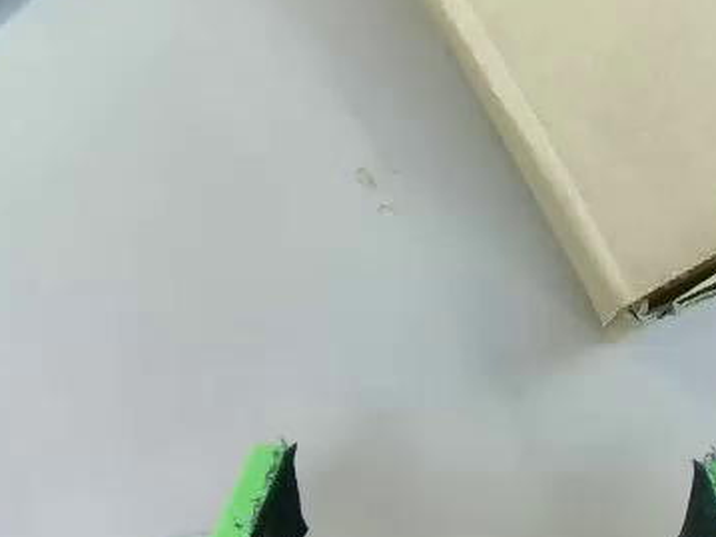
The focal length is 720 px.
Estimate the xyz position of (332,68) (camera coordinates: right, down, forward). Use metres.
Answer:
(-0.011, -0.075, 0.265)

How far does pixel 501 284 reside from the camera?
0.238m

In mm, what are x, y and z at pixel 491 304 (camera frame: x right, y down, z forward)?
(44, 12, 238)

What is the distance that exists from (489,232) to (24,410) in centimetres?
20.6

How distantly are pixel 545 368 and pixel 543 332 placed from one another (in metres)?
0.012

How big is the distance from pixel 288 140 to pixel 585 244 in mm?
114

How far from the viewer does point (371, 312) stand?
0.816ft

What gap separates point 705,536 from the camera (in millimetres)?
115

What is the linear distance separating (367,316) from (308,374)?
0.030 meters

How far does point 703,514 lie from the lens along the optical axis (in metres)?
0.117

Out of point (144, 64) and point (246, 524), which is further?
point (144, 64)

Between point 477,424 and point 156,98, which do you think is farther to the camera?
point 156,98

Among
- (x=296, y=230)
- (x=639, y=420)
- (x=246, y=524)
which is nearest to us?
(x=246, y=524)

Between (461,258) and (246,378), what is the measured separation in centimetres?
8.8

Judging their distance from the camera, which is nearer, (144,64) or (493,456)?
(493,456)

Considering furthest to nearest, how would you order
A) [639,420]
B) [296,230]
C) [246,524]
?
[296,230]
[639,420]
[246,524]

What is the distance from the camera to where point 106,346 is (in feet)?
0.905

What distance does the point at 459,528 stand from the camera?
0.231m

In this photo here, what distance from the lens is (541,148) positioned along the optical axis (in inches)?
9.43

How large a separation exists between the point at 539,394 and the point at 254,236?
4.58 inches

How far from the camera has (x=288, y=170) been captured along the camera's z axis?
0.865ft

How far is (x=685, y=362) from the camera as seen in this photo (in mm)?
219

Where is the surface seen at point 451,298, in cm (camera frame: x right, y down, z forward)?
(3.1, 1.0, 24.2)
